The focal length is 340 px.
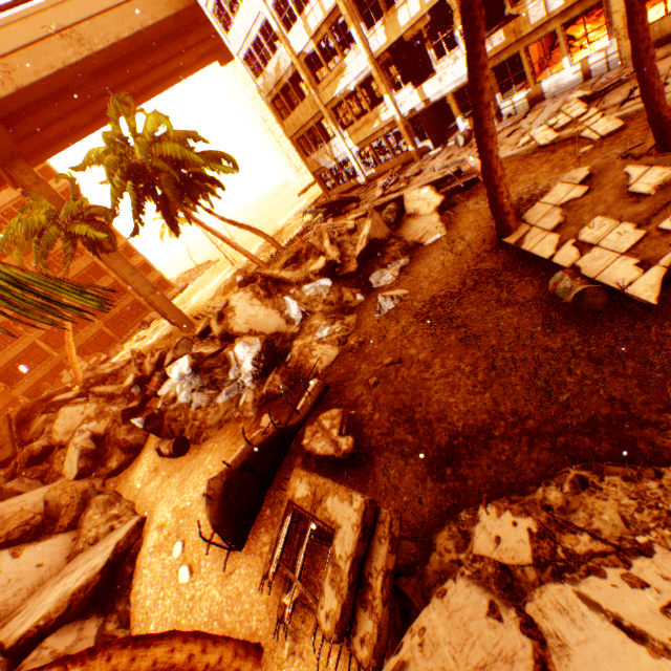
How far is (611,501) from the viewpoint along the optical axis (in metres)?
3.45

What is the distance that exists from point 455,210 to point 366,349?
6.20 metres

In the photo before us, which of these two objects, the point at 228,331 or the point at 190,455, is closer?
the point at 190,455

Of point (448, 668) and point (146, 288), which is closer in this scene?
point (448, 668)

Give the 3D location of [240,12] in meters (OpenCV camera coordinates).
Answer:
(-5.93, -20.20, 20.95)

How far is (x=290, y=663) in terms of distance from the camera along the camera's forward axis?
4.11 metres

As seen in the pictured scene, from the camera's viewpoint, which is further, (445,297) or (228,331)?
(228,331)

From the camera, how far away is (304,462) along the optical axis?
6.04 m

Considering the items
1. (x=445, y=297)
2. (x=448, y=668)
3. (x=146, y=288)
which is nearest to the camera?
(x=448, y=668)

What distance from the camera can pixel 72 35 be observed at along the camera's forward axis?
68.4ft

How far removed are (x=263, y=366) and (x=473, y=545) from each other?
693cm

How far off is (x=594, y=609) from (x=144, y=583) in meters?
6.88

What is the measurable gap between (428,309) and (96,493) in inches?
400

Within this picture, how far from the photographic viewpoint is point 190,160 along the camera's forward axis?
63.7 feet

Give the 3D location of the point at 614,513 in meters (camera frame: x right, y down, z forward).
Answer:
(2.77, 1.76, 3.32)

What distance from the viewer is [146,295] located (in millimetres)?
27547

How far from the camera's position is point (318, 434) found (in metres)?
6.19

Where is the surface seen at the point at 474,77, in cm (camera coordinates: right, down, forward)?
(257, -479, 622)

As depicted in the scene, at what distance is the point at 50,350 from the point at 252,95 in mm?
66075

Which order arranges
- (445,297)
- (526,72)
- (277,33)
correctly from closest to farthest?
(445,297) → (526,72) → (277,33)

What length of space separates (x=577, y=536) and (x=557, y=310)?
3.94 m

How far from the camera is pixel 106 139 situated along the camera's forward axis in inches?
672

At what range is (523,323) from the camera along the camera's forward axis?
6.20 m
